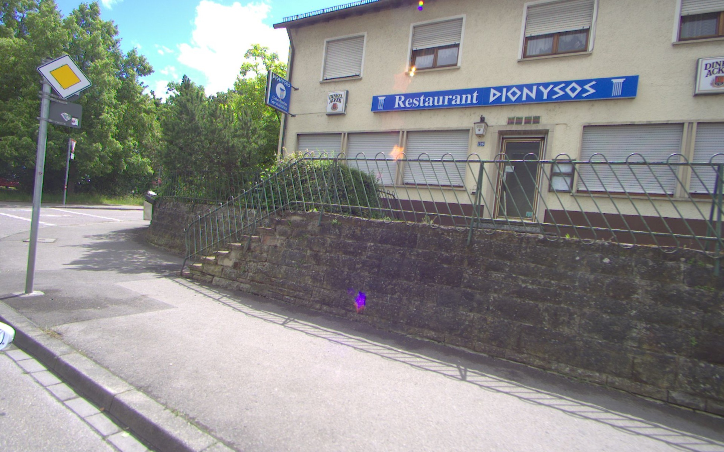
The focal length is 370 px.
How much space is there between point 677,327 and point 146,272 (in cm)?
797

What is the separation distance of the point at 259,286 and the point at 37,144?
24.3 meters

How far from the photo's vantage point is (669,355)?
360 cm

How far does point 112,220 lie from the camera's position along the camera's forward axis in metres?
16.2

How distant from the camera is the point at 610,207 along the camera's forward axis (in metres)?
8.41

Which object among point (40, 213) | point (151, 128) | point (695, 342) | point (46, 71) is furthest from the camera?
point (151, 128)

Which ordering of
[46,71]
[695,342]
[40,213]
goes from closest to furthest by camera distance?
[695,342] < [46,71] < [40,213]

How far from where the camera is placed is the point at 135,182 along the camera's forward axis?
30.1m

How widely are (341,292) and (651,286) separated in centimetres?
368

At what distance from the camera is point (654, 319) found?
370 centimetres

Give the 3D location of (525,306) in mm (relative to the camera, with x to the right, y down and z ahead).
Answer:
(1855, 778, 4251)

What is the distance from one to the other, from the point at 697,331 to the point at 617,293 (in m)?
0.69

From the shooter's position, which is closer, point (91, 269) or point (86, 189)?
point (91, 269)

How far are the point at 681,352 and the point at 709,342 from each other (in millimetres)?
240

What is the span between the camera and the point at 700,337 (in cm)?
351

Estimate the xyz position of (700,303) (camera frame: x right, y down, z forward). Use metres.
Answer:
(3.22, 0.62, 3.56)

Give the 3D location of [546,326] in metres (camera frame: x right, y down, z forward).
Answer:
(2.04, 0.96, 4.14)

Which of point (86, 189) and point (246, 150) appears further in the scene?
point (86, 189)

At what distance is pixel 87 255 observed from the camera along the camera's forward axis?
26.6 feet

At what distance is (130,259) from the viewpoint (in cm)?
818

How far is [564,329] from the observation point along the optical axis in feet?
13.2

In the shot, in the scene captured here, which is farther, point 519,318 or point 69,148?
point 69,148

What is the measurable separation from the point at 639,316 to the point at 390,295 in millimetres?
2745
